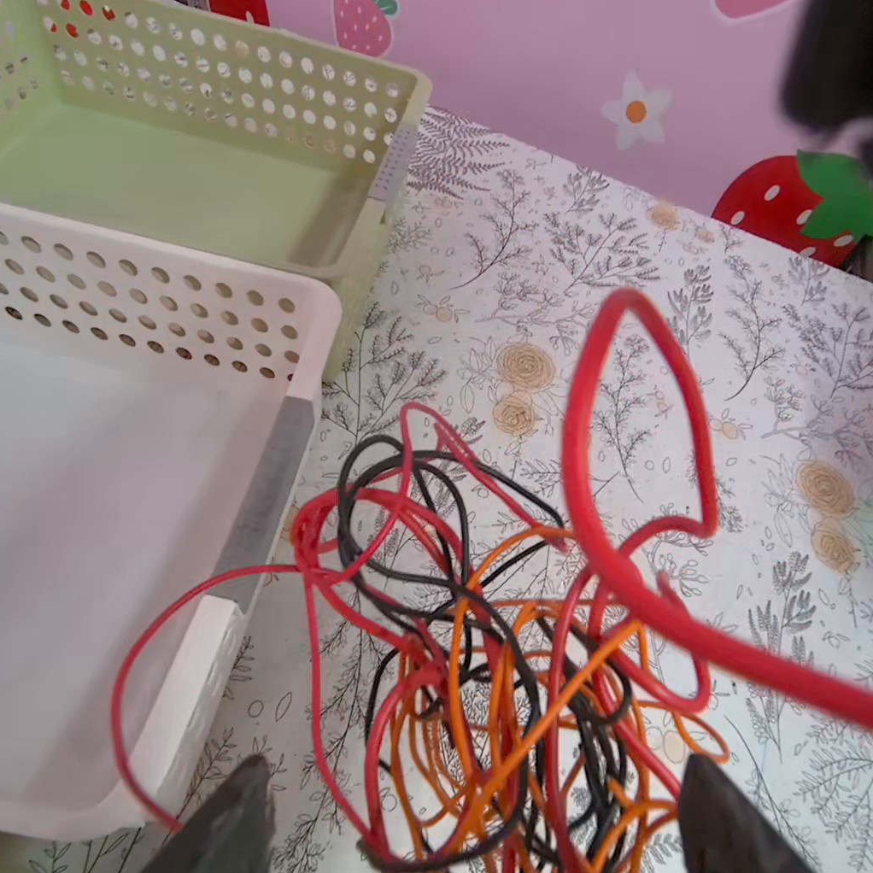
Imagine wiping the image blank with a sideways stroke beginning at the left border. Does the white basket near (0, 403) vanish ahead of the centre point?

yes

Would the white basket near (0, 403) appear on the right or left if this photo were shown unmirrored?

left

